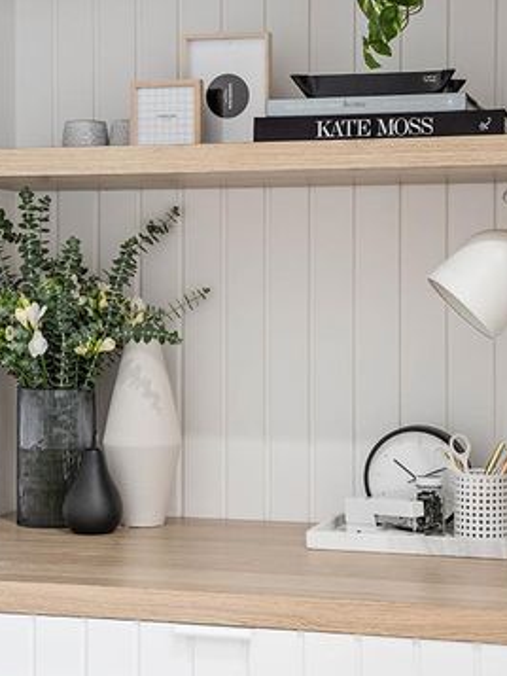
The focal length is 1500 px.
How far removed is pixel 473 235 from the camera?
2.28m

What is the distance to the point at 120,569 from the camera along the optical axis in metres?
2.03

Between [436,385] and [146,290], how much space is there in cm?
51

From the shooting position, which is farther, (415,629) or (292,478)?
(292,478)

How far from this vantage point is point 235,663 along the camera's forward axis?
189 centimetres

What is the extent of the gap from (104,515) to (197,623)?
1.35 ft

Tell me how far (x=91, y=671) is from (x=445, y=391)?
776 mm

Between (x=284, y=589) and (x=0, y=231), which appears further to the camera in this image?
(x=0, y=231)

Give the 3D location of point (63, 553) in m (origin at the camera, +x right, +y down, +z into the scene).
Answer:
(-0.27, 0.31, 2.14)

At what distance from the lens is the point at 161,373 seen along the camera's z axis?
2.37 metres

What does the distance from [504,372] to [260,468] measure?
1.40 feet

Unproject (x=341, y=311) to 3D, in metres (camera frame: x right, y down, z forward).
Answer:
(0.14, -0.04, 2.43)

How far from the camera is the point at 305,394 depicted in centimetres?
245

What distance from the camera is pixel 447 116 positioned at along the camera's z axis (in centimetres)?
206

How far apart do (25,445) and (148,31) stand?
2.38 feet

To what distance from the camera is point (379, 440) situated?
2407 millimetres

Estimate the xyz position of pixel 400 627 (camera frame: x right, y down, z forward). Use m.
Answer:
(0.18, 0.35, 1.83)

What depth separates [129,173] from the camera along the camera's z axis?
214cm

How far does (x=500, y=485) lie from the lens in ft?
7.18

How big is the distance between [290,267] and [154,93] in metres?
0.37

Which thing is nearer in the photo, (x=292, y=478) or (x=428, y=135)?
(x=428, y=135)
